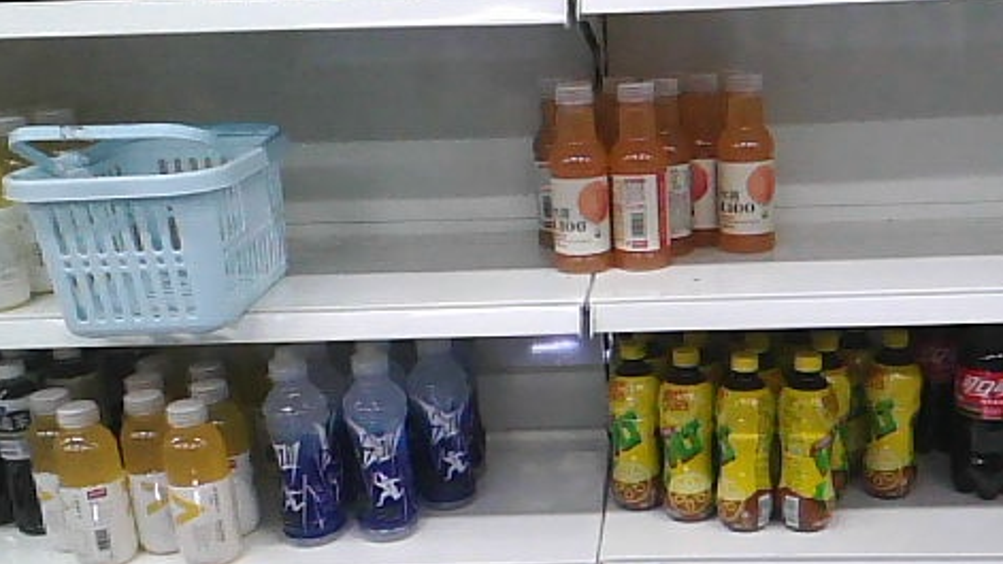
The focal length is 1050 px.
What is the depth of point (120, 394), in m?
1.292
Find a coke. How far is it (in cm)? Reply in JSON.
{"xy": [991, 373], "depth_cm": 120.0}
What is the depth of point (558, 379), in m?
1.463
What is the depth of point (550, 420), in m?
1.485
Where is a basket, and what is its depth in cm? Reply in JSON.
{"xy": [158, 218], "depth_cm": 94.0}
